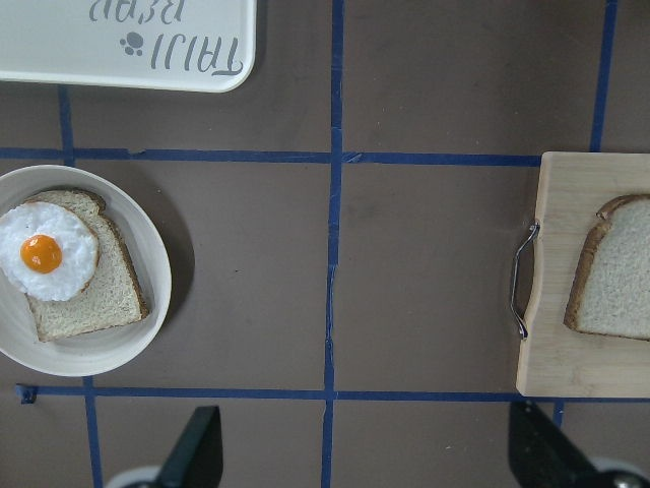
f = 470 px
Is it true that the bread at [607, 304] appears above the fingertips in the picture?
Yes
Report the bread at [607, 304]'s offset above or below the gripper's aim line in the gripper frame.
Down: 2.9cm
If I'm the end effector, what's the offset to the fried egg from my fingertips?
Left: 26.0cm; up: 2.7cm; forward: 26.2cm
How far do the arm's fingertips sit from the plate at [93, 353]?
38.3cm
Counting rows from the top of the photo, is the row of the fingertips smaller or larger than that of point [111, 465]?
Smaller
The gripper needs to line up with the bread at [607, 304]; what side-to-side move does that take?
Right: 24.7cm
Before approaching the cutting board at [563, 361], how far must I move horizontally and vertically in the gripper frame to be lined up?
Right: 21.7cm; down: 9.0cm
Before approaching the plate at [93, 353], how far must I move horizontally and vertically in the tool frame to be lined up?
Left: 23.8cm; down: 8.0cm
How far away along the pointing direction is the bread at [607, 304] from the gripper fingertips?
27.6cm
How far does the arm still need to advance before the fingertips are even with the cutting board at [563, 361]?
29.3cm
